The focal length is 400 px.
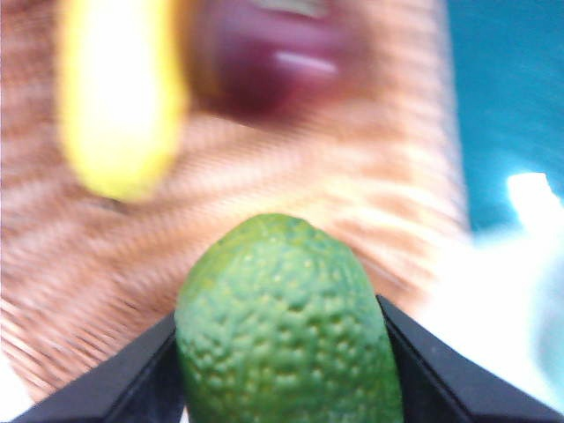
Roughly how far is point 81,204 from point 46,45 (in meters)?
0.078

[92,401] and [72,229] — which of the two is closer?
[92,401]

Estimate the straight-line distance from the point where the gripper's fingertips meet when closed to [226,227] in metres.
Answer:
0.105

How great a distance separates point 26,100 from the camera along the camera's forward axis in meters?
0.193

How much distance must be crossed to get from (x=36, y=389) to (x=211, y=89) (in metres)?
0.161

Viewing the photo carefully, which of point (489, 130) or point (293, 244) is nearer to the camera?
point (293, 244)

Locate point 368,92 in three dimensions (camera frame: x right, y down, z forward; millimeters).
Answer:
(41, -61, 205)

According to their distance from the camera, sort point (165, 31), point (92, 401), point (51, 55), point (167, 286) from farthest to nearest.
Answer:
point (167, 286), point (51, 55), point (165, 31), point (92, 401)

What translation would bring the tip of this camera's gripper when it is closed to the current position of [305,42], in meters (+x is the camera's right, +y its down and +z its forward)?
(0.006, -0.096, 0.035)

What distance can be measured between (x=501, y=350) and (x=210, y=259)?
0.260 metres

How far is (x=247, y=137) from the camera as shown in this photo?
21.3 cm

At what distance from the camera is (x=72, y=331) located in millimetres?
203

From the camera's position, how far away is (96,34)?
0.532 ft

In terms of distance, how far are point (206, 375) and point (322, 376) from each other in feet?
0.081

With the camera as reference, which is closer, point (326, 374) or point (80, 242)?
point (326, 374)

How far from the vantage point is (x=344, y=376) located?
84 millimetres

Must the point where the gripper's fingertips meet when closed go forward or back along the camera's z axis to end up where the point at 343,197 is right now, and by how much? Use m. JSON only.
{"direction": "forward", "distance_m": 0.098}

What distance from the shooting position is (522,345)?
0.918ft

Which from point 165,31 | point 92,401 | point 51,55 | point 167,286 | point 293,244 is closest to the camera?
point 92,401

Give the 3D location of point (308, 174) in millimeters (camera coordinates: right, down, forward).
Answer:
(11, -20, 219)

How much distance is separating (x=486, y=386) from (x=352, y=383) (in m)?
0.025

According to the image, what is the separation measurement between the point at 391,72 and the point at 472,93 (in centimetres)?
6.0

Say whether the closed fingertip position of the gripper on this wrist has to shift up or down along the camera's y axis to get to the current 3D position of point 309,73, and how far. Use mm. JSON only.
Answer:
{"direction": "up", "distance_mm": 87}

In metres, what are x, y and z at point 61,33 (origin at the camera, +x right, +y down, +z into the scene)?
(-0.108, -0.085, 0.190)

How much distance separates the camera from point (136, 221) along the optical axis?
0.217 m

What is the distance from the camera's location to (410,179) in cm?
22.0

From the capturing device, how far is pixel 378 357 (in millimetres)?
90
